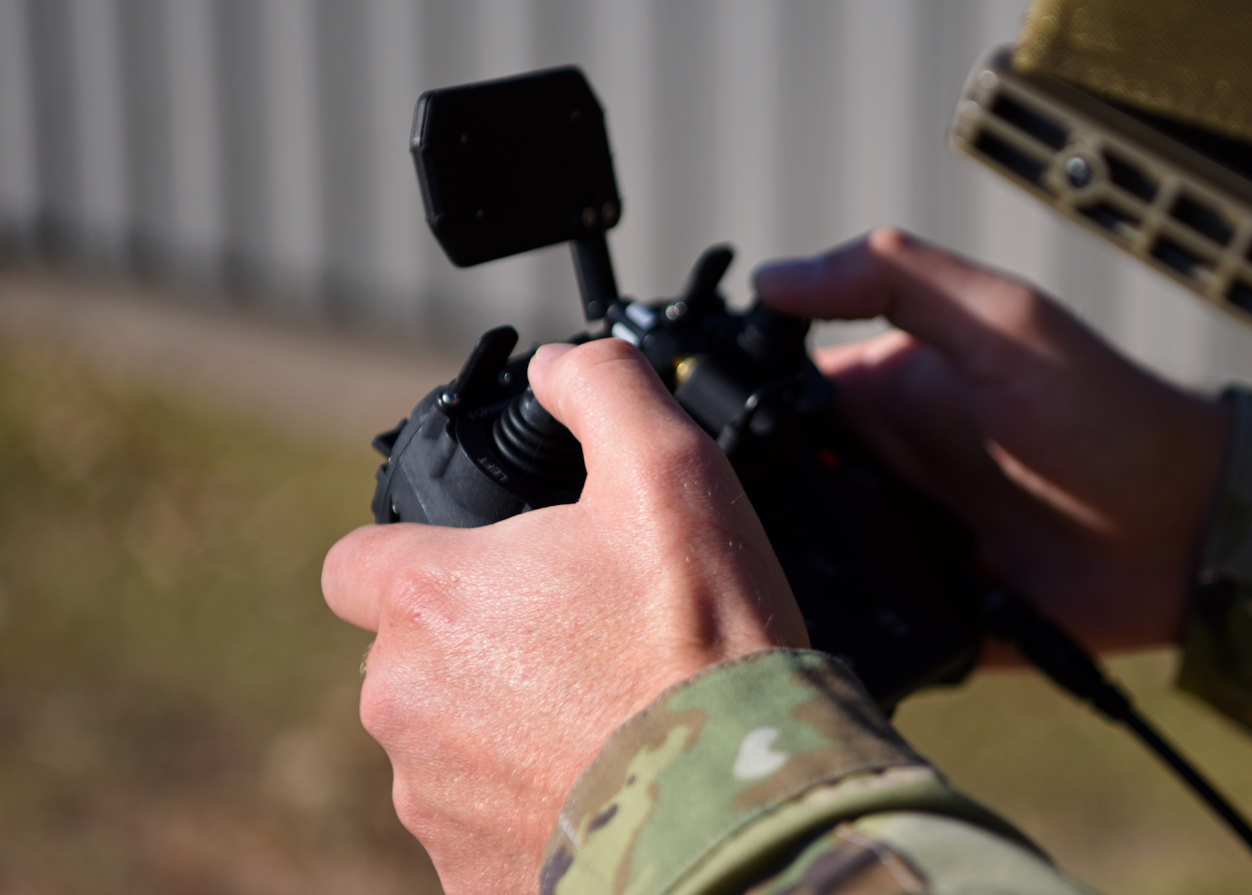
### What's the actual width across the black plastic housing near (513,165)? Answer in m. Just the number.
0.045

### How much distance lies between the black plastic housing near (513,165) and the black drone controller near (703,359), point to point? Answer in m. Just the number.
0.067

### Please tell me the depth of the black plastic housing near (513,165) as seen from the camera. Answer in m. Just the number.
0.420

